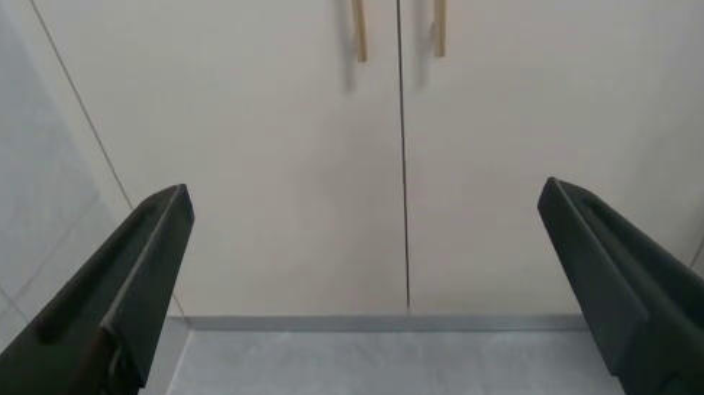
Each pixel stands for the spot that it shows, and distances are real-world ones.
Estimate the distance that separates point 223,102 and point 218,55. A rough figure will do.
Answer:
0.06 m
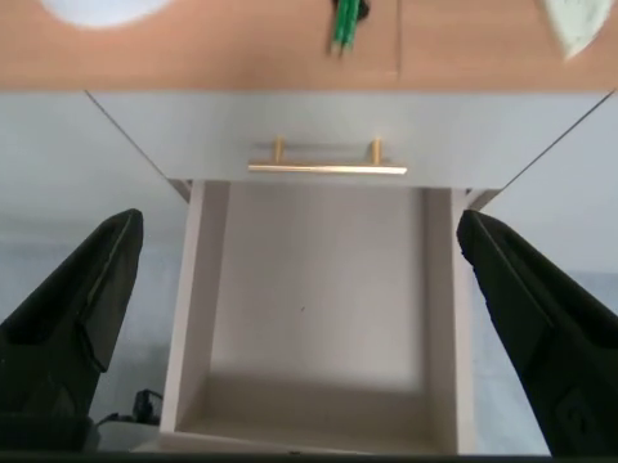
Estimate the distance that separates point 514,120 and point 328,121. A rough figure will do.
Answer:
0.16 m
